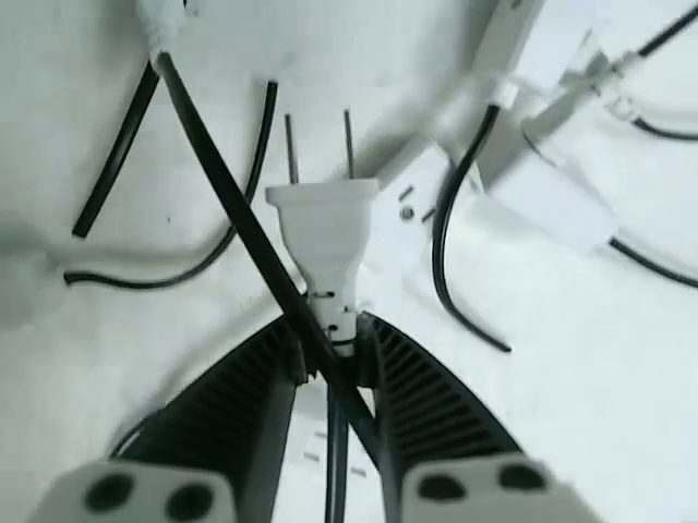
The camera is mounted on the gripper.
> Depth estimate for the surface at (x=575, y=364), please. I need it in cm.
approx. 22.6 cm
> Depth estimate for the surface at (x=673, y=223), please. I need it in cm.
approx. 20.5 cm
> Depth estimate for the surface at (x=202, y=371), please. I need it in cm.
approx. 21.8 cm
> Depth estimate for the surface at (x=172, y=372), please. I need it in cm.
approx. 21.7 cm
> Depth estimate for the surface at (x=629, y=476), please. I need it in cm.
approx. 25.0 cm
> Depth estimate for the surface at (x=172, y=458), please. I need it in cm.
approx. 8.1 cm
